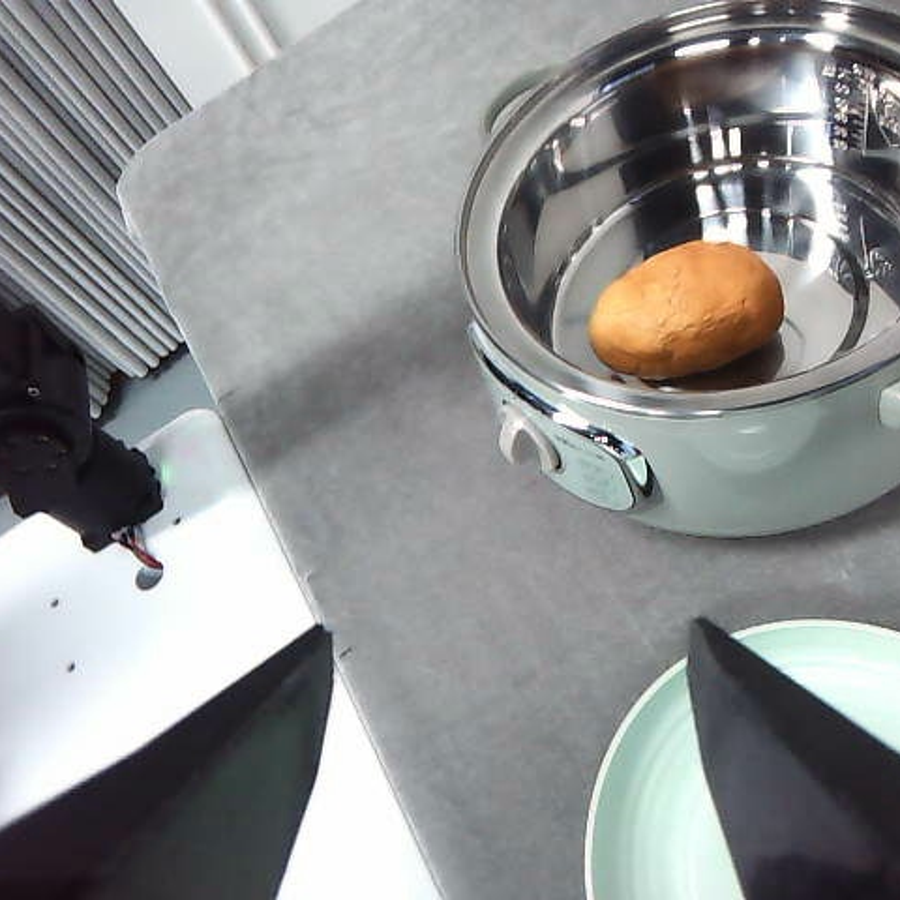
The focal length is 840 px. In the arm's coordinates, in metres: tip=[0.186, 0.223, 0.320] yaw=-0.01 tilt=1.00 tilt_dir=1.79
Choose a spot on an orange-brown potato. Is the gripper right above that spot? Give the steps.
Orange-brown potato: pixel (685, 310)
Where the gripper would land: (737, 893)
Offset right in the image ≈ 0.021 m (measured parallel to the ground, though from here the point appears left of the landing spot)
Offset up in the image ≈ 0.226 m
Image right, in the arm's axes = (cos(yaw), sin(yaw)) = (cos(-0.01), sin(-0.01)) = (1.000, -0.010)
Image up, in the arm's axes = (-sin(yaw), cos(yaw)) = (0.010, 1.000)
Move = offset right × image right + offset up × image up = 0.021 × (1.000, -0.010) + 0.226 × (0.010, 1.000) = (0.023, 0.226) m
Target = tip + move = (0.186, 0.223) + (0.023, 0.226) = (0.209, 0.449) m
Distance to move = √(0.023² + 0.226²) = 0.227 m
Lined up (within 0.02 m)? 0.227 ≥ 0.02, so no
